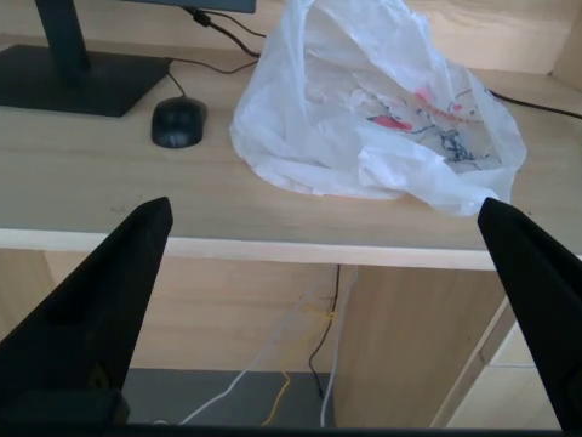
Between the bag at (378, 109) and the point at (521, 62), the more distant from the lens is the point at (521, 62).
As the crow flies, the point at (30, 290) to the bag at (378, 109) is 84.1 centimetres.
As far as I can tell, the point at (110, 126) is 42.1 centimetres from the camera.
The straight-line distance between the point at (261, 416) and the point at (521, 62) is 104.0 centimetres.
The point at (461, 85) lies at a distance from the point at (172, 146) of about 33.6 centimetres.
The point at (261, 416) has a depth from the camera of 109.4 centimetres.
Measured point to point, the point at (110, 126) and the point at (372, 38) are 31.6 centimetres apart.
Seen from the camera, the point at (30, 290) lies at a depth of 88.4 centimetres.
